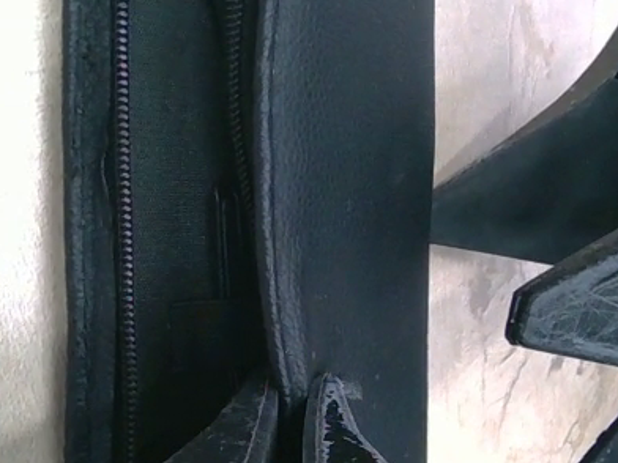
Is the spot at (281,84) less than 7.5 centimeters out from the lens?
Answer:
no
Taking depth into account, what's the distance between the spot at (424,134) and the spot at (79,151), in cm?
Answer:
Approximately 9.2 centimeters.
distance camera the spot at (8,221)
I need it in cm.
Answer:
Close to 13.3 centimeters.
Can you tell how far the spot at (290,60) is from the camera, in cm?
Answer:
Around 15.0 centimeters.
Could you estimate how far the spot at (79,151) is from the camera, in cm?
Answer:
It's 13.7 centimeters away.
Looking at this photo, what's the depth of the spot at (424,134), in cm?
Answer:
I'd say 18.6 centimeters.
